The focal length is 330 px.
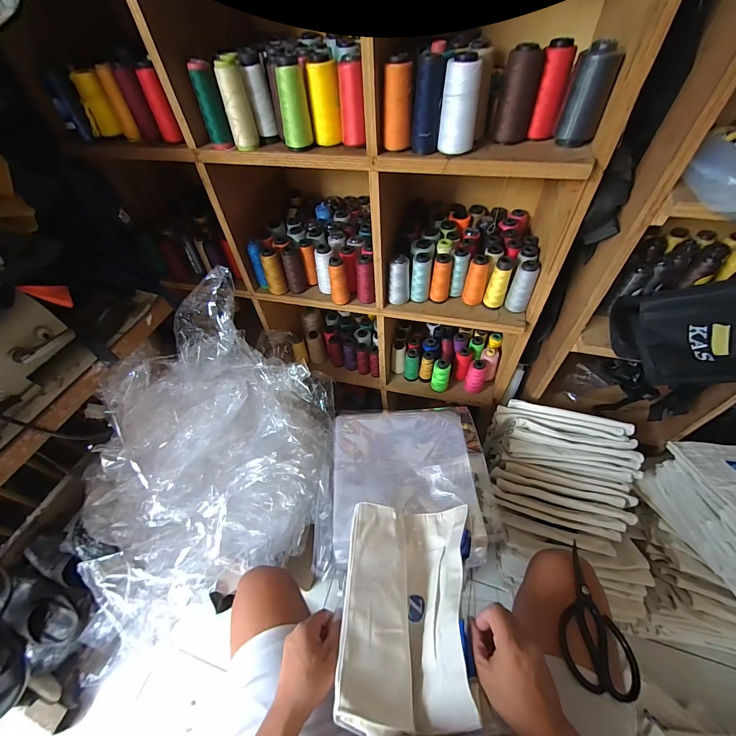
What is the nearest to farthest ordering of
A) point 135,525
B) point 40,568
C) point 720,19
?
point 720,19
point 135,525
point 40,568

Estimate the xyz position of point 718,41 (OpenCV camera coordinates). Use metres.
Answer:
(0.430, -0.401, 0.403)

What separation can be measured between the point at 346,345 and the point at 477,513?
1.874ft

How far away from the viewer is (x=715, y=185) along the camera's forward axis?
0.45 metres

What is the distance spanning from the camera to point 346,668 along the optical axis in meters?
0.41

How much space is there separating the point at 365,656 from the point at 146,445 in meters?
0.58

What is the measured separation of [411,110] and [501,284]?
0.37m

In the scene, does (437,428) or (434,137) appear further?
(437,428)

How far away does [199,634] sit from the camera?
36.74 inches

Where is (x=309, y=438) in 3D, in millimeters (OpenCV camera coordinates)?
(-144, 174, 804)

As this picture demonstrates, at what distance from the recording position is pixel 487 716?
37.7 cm

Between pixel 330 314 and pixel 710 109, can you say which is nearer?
pixel 710 109

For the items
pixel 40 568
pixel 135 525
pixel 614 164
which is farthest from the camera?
pixel 40 568

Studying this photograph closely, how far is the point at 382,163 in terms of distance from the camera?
0.54m

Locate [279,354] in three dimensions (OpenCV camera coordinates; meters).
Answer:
(-0.253, -0.037, 0.934)

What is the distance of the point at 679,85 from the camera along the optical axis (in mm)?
465

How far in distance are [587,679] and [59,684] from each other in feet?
4.13

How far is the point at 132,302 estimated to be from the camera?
0.72m

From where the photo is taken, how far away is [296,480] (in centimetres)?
77.3

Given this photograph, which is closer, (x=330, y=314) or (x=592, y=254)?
(x=592, y=254)

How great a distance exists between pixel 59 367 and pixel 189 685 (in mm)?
884

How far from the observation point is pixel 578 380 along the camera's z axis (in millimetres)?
1018

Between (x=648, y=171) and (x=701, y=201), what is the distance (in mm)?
96
